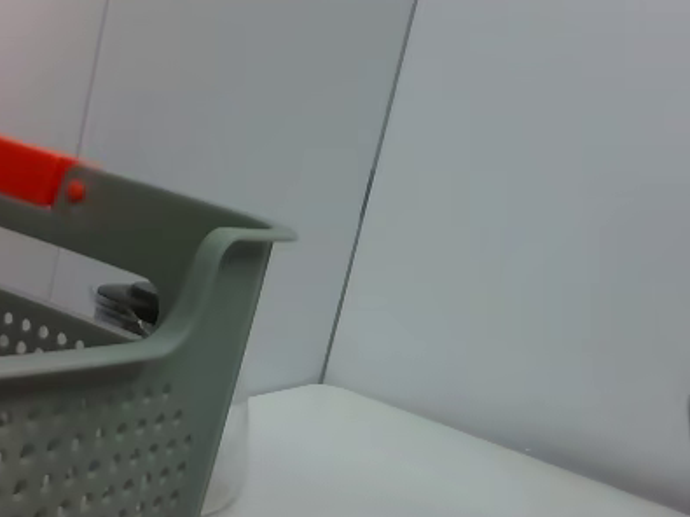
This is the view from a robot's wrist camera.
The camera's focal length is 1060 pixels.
**Question:** Does the spot at (430, 381) lie farther from the camera than the spot at (117, 299)? (yes/no)
**Answer:** yes

**Question:** Could you estimate how far the spot at (668, 119) is from the camera? Answer in centimetres. Reply in plain English.
**Answer:** About 87.7 cm.

**Question:** What's the as-the-crow-flies distance from the spot at (469, 180) to the spot at (138, 365)? Answer in centimetres. Reply in plain English.
**Answer:** That's roughly 66.4 cm.

**Question:** What's the z-distance of the spot at (469, 180) from the camera? Answer in centimetres. Reply in plain English.
**Answer:** It's 94.9 cm away.

**Question:** Could you check if the spot at (517, 4) is closer to the camera than 120 cm? (yes/no)
**Answer:** yes

